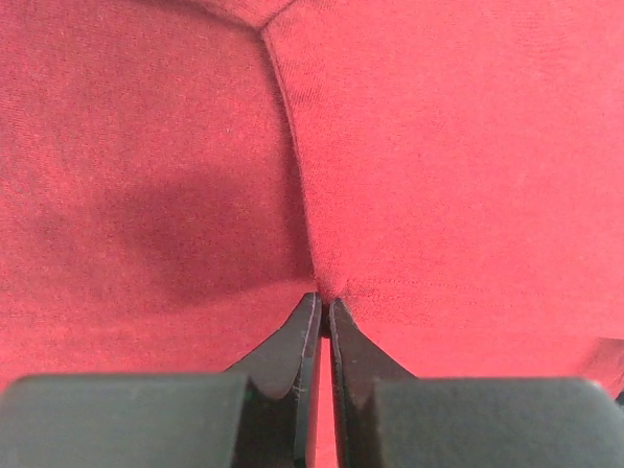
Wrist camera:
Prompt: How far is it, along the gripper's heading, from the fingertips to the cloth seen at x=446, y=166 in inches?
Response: 1.7 in

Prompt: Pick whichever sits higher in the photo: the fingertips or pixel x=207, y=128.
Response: pixel x=207, y=128

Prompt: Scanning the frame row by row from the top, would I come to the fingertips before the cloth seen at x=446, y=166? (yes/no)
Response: no

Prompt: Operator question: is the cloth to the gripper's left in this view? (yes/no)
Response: no

